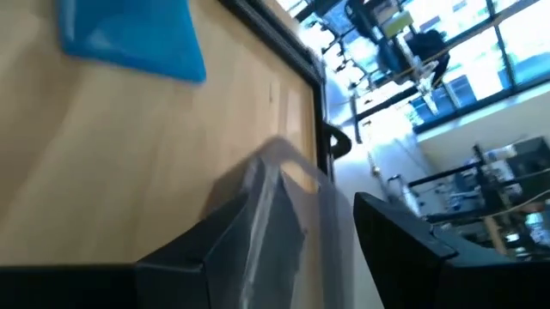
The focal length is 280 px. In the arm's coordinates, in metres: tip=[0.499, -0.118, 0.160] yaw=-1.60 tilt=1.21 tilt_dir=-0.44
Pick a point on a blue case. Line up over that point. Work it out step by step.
Blue case: at (134, 33)
Going straight down, the gripper lands at: (131, 277)
Offset right in the picture ≈ -0.077 m
Offset up in the picture ≈ 0.206 m
Picture right, in the arm's axes = (cos(yaw), sin(yaw)) = (cos(-1.60), sin(-1.60)) = (-0.029, -1.000)
Picture up, in the arm's axes = (-sin(yaw), cos(yaw)) = (1.000, -0.029)
Move = offset right × picture right + offset up × picture up = -0.077 × (-0.029, -1.000) + 0.206 × (1.000, -0.029) = (0.208, 0.071) m
New position = tip + move = (0.499, -0.118) + (0.208, 0.071) = (0.707, -0.047) m
Distance to move = √(0.208² + 0.071²) = 0.220 m
Lined up already (within 0.02 m)? 0.220 ≥ 0.02, so no
